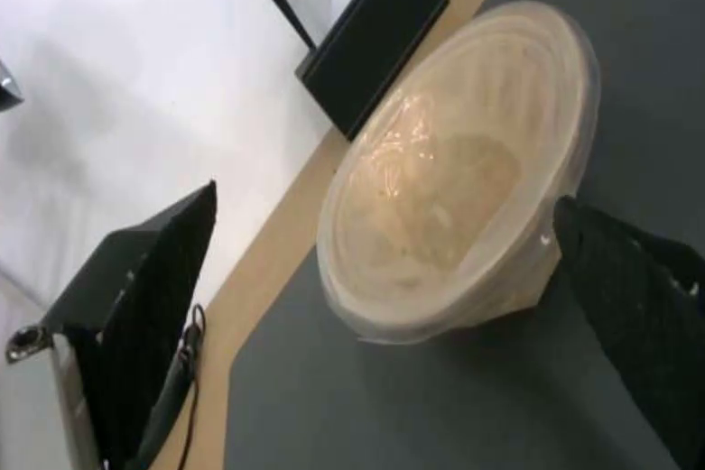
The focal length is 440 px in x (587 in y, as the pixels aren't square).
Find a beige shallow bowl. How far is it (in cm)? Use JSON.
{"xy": [436, 242], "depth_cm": 23.9}
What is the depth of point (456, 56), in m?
0.277
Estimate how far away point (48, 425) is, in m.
0.063
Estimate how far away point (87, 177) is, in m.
0.687
